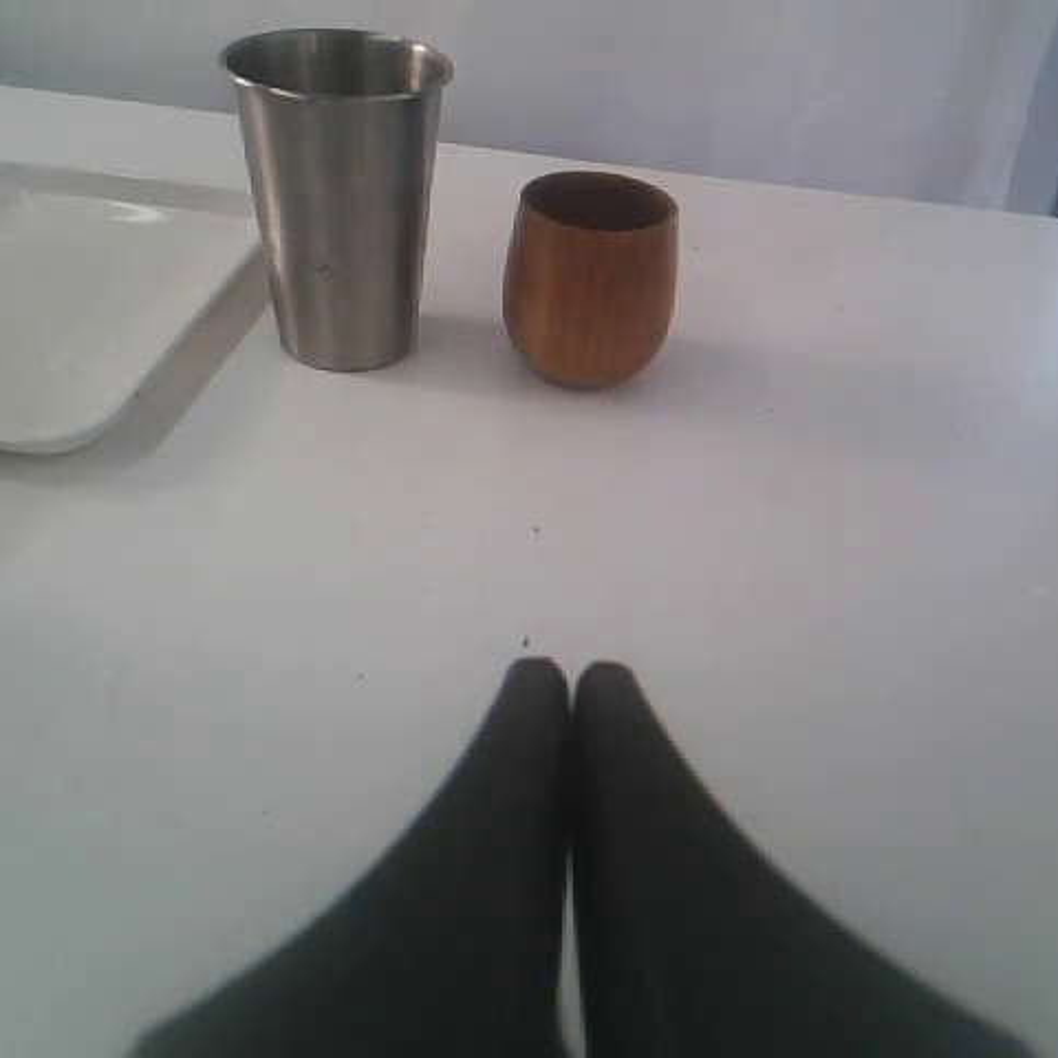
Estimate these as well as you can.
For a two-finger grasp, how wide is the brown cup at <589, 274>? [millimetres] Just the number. 75
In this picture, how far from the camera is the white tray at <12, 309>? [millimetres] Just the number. 508
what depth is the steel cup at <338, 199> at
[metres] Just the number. 0.425
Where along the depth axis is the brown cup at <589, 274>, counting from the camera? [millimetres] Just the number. 446
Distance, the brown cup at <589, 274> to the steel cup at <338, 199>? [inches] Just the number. 4.1
